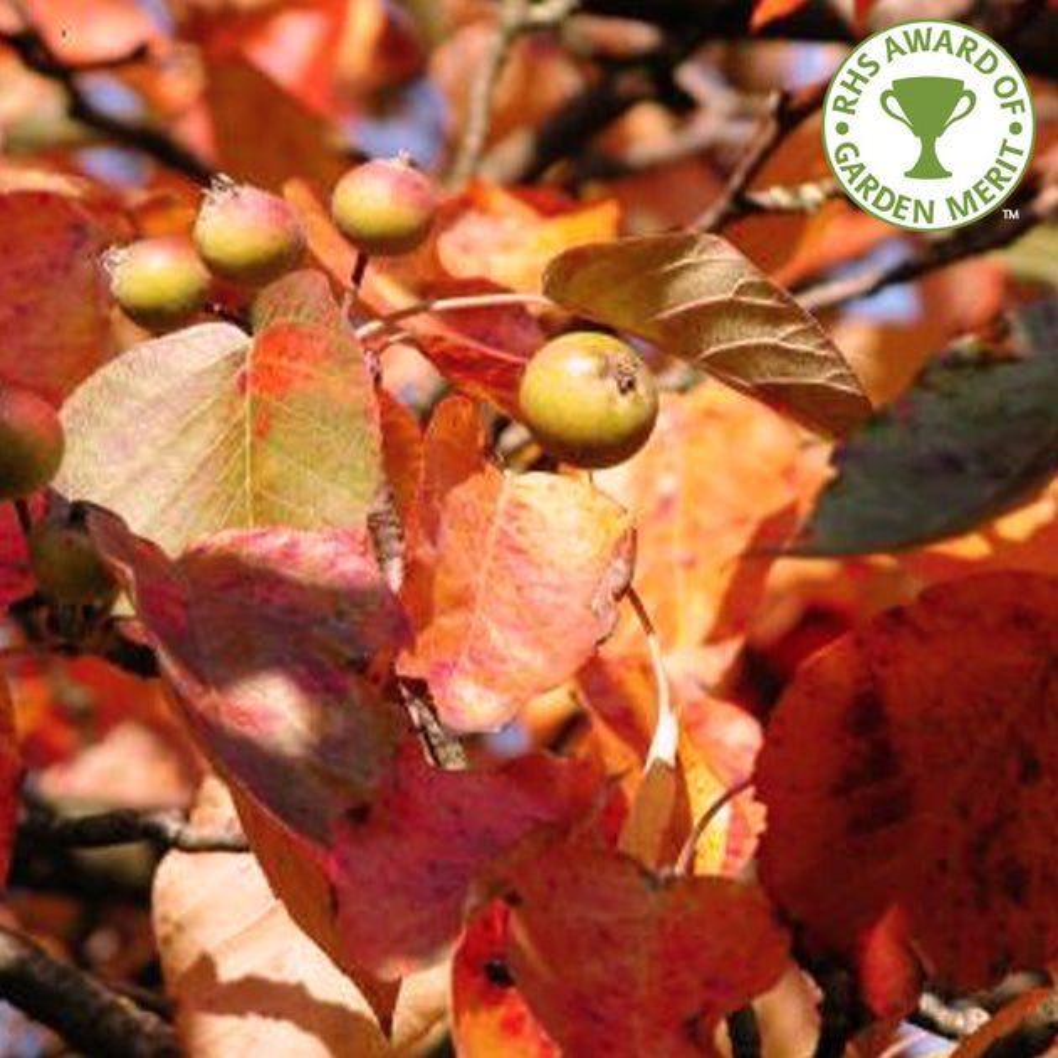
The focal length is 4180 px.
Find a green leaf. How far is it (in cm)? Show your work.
Pixel: (230, 432)
Edge pixels: (69, 449), (375, 415)
Size in pixels = sqrt((375 - 69)**2 + (449 - 415)**2) = 308 px
Actual size ~ 4.3 cm
Distance from the camera = focal length * actual size / size in pixels = 4180 * 4.3 / 308 = 58.4 cm
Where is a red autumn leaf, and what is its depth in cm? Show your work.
Pixel: (272, 660)
Edge pixels: (101, 513), (370, 791)
Size in pixels = sqrt((370 - 101)**2 + (791 - 513)**2) = 387 px
Actual size ~ 5.0 cm
Distance from the camera = focal length * actual size / size in pixels = 4180 * 5.0 / 387 = 54.0 cm
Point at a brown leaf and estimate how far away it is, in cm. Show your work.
Pixel: (712, 321)
Edge pixels: (568, 251), (867, 402)
Size in pixels = sqrt((867 - 568)**2 + (402 - 251)**2) = 335 px
Actual size ~ 4.8 cm
Distance from the camera = focal length * actual size / size in pixels = 4180 * 4.8 / 335 = 59.9 cm
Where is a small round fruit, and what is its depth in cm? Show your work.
Pixel: (588, 398)
Edge pixels: (533, 356), (644, 442)
Size in pixels = sqrt((644 - 533)**2 + (442 - 356)**2) = 140 px
Actual size ~ 2.0 cm
Distance from the camera = focal length * actual size / size in pixels = 4180 * 2.0 / 140 = 59.7 cm
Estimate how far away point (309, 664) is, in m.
0.542
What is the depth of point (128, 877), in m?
0.879
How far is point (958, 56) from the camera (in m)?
0.783
